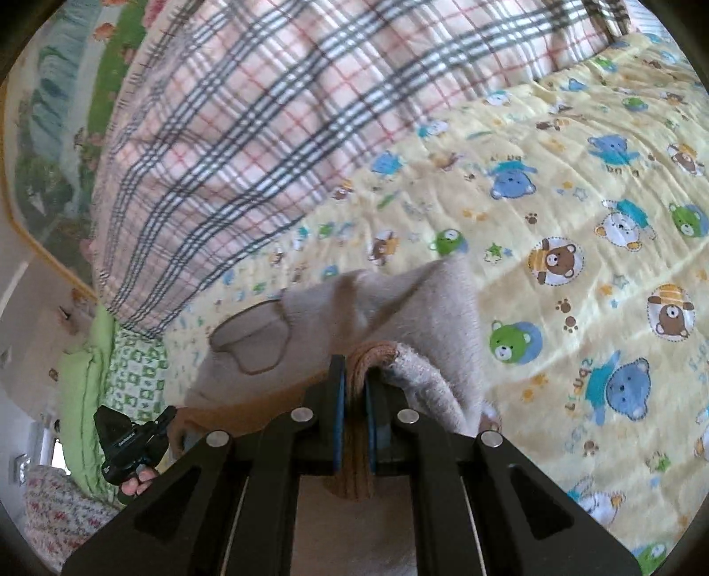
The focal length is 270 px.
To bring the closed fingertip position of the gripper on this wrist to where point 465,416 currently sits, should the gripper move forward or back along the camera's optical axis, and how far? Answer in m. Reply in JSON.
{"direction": "back", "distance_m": 0.030}

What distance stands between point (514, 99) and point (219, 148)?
0.337 meters

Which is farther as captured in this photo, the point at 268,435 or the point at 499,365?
the point at 499,365

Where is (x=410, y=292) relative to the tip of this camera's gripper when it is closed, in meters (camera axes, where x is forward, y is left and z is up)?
(0.017, -0.031, 0.036)

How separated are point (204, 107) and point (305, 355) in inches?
12.16

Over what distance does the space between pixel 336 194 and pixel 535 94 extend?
0.246m

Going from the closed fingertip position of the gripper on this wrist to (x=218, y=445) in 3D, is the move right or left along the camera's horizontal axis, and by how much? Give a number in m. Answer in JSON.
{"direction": "left", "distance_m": 0.039}

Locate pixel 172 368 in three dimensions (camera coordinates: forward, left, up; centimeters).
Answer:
(58.7, 47.3, -19.9)

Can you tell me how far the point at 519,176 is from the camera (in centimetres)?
13.7

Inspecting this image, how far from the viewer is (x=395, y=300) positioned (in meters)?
0.153

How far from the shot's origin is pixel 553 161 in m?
0.121

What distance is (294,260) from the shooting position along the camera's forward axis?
328 mm

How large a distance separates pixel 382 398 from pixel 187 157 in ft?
1.227

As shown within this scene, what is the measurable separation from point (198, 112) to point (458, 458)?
0.386 metres

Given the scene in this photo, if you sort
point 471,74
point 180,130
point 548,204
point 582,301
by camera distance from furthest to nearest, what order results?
point 180,130 > point 471,74 > point 548,204 > point 582,301

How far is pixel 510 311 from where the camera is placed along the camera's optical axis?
124 millimetres

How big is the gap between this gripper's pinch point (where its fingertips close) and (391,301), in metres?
0.046

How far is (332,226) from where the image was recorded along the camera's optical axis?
289 millimetres

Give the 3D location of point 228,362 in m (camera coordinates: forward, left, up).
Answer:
(0.323, 0.162, -0.091)

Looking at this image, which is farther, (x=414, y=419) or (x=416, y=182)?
(x=416, y=182)

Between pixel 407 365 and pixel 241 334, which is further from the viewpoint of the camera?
pixel 241 334

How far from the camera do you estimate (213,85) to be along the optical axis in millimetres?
220

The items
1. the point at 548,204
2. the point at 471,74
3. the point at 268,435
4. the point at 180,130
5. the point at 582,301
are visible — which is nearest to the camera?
the point at 268,435

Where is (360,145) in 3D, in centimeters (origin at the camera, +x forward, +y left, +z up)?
(27.8, -0.9, 16.7)

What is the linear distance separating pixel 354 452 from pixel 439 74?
0.315 metres

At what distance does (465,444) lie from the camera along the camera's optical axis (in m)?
0.067

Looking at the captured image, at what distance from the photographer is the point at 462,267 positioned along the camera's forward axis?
5.59 inches
